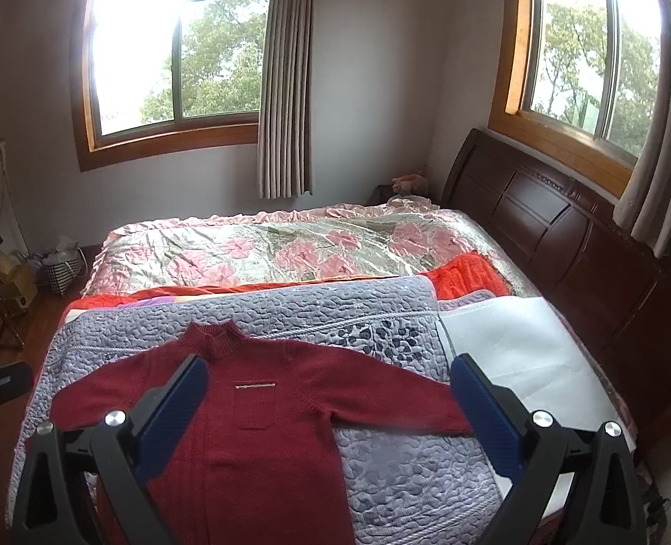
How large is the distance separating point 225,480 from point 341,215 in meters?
1.340

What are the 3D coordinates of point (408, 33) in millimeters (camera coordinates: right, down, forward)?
(494, -1598, 1439)

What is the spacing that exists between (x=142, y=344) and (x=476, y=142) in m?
1.825

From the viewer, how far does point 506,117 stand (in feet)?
4.094

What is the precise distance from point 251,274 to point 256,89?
1.299 metres

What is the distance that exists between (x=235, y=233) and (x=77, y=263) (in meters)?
1.545

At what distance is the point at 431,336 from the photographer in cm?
65.7

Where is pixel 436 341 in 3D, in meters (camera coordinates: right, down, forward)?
(0.239, 0.161, 0.654)

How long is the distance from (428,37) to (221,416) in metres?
2.315

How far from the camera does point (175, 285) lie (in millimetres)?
1038

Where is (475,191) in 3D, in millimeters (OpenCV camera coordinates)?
(778, -450, 1457)

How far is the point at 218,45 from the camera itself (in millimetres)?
1349

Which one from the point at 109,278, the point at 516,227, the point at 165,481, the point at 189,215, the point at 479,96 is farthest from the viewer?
the point at 189,215

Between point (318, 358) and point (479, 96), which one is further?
point (479, 96)

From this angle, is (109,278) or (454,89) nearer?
(109,278)

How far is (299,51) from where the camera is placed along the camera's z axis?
1.337 m

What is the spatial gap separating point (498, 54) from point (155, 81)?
84.50 inches

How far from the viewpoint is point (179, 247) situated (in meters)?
1.254

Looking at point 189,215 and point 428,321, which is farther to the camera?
point 189,215

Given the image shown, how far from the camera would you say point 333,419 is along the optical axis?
19.62 inches

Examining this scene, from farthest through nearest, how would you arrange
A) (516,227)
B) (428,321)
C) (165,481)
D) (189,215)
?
(189,215) > (516,227) > (428,321) > (165,481)

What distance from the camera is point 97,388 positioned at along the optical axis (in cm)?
46.5

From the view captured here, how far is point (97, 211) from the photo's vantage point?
165.6 centimetres
